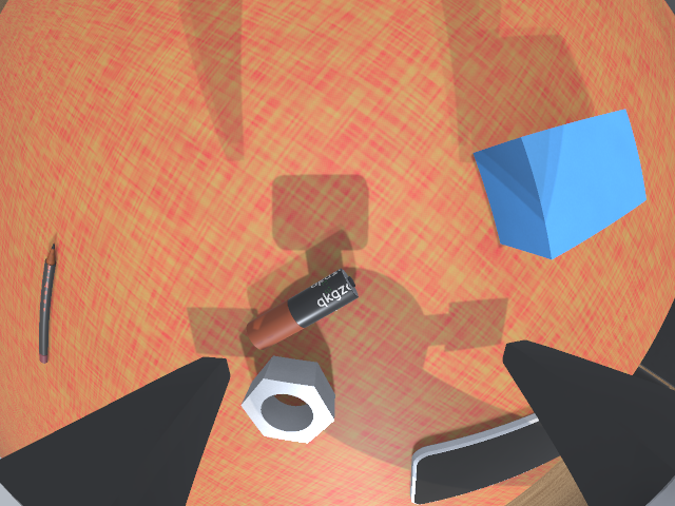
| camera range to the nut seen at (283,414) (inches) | 5.1 |
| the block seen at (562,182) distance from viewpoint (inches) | 3.1 |
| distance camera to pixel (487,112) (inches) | 4.3 |
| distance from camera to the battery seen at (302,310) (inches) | 4.4 |
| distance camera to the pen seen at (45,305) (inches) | 4.9 |
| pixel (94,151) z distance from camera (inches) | 4.5 |
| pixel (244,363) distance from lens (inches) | 5.2 |
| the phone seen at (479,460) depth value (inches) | 5.4 |
